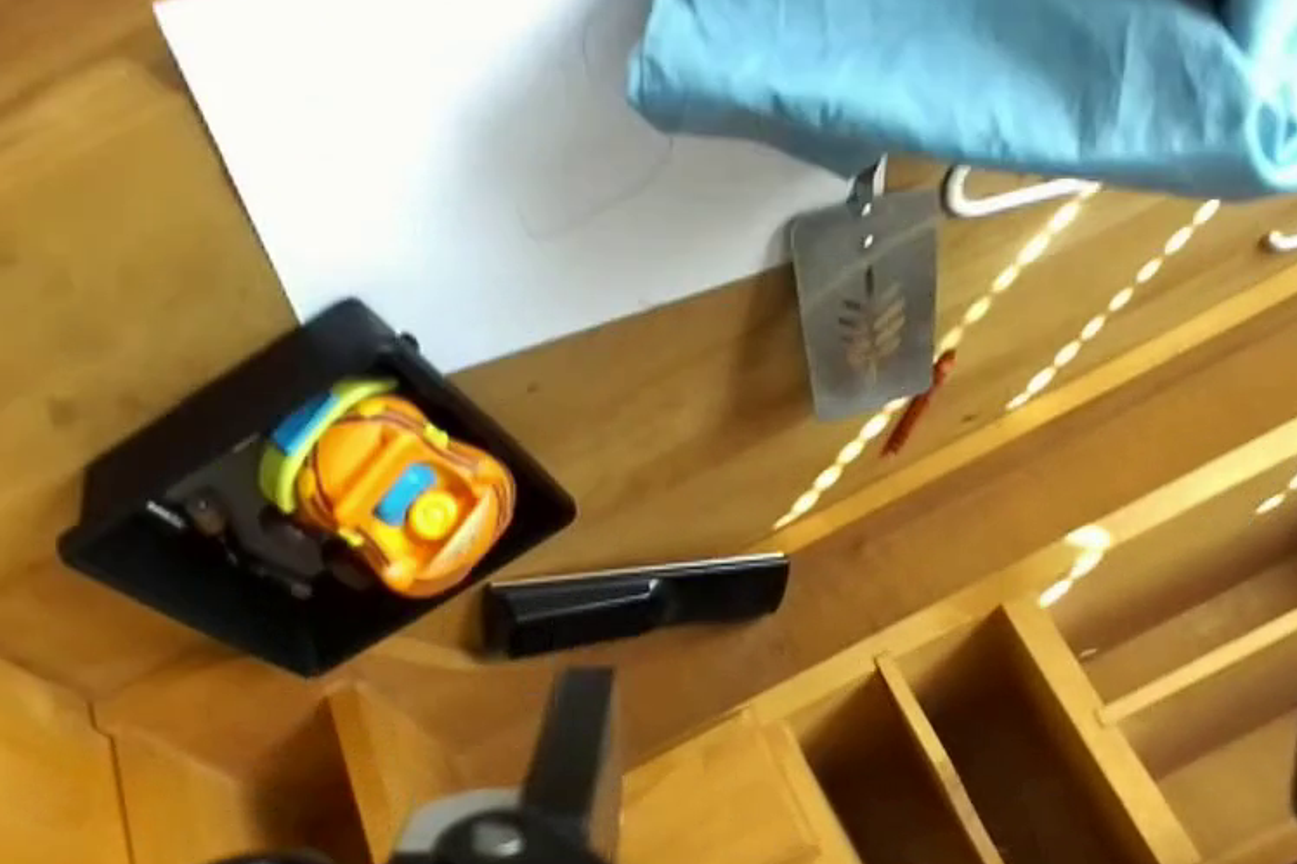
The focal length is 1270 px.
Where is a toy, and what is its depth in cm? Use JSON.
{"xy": [370, 476], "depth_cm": 51.4}
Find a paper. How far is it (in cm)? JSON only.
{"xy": [463, 186], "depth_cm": 51.9}
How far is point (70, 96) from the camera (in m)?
0.44
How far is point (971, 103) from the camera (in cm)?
41.2
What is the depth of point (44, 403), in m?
0.52
